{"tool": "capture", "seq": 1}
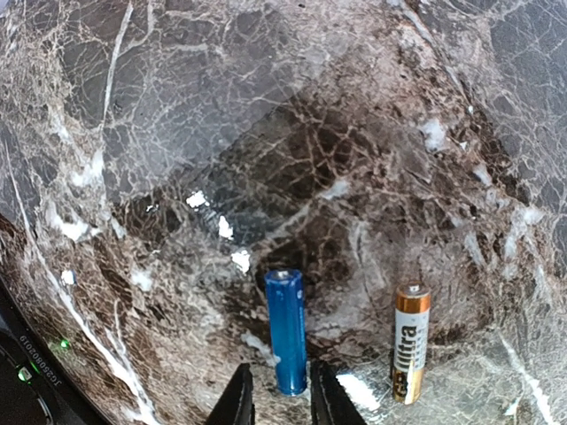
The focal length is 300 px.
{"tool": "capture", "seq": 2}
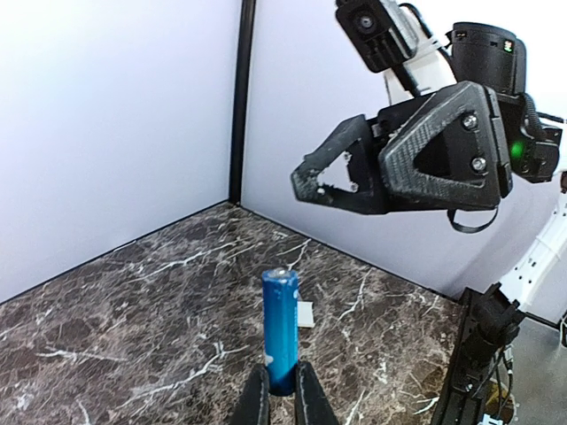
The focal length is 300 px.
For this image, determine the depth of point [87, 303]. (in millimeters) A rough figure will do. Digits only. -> 481
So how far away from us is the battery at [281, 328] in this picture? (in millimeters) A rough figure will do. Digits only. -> 86
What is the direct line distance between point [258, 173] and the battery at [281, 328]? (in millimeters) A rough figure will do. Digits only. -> 854
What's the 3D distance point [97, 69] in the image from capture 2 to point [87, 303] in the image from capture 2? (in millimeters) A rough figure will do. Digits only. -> 459
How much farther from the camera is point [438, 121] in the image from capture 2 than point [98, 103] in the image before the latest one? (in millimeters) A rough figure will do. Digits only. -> 28
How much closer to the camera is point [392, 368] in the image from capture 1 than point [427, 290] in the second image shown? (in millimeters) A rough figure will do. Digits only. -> 523
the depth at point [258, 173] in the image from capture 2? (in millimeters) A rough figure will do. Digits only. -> 923
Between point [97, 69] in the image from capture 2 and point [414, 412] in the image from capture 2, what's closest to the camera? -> point [414, 412] in the image from capture 2
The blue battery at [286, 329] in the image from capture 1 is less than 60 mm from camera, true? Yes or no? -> no
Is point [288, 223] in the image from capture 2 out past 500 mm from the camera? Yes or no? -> yes
